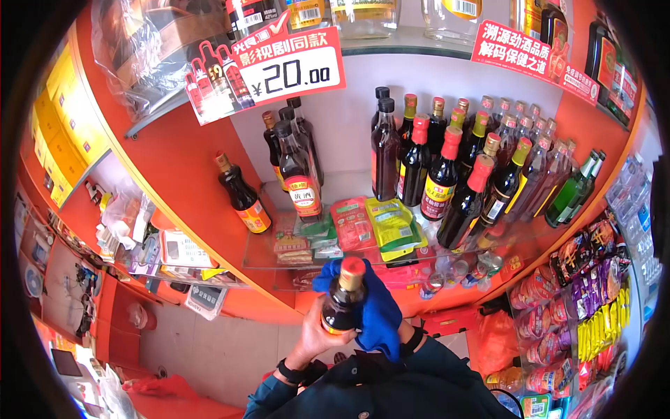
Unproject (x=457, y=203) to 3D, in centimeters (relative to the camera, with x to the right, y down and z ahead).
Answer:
(21.2, -1.1, 35.0)

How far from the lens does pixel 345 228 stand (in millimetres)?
666

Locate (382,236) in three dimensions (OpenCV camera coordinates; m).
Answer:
(0.123, 0.079, 0.632)

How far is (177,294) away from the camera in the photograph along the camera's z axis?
1009mm

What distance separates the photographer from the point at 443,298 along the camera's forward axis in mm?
925

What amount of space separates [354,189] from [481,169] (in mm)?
485

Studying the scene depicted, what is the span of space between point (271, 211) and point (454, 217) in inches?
21.31

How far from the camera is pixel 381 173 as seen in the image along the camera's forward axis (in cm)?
48.2

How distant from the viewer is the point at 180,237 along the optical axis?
46.4 centimetres

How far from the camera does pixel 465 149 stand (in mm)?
421

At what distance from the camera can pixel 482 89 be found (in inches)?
16.26

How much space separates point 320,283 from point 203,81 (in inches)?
12.46

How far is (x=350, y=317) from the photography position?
12.02 inches

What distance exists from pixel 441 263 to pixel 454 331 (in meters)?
0.597

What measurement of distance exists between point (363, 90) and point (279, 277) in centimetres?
61.5

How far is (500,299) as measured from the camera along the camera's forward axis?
34.47 inches

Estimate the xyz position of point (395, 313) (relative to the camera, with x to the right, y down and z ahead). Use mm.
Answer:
(83, 162, 300)

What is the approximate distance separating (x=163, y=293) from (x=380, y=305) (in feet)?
4.452
